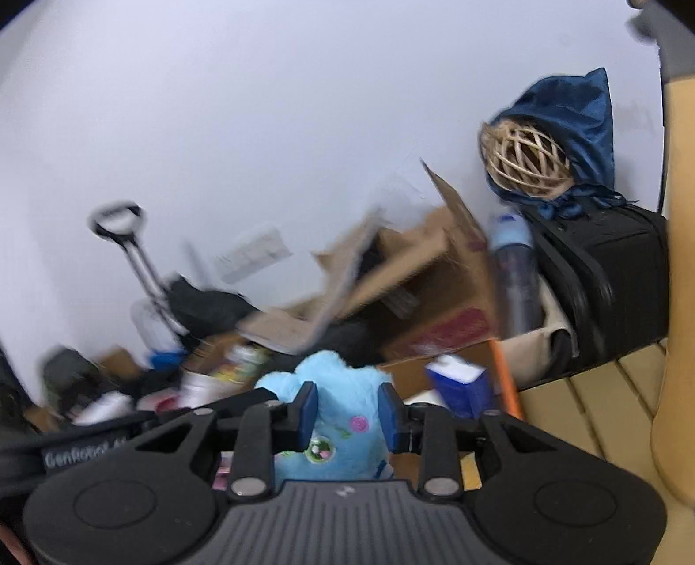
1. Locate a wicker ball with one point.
column 522, row 157
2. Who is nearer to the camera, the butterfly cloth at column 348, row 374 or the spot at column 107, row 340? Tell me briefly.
This image doesn't seem to have a butterfly cloth in it.
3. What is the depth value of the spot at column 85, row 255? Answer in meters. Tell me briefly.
The estimated depth of the spot at column 85, row 255 from the camera is 1.116 meters.
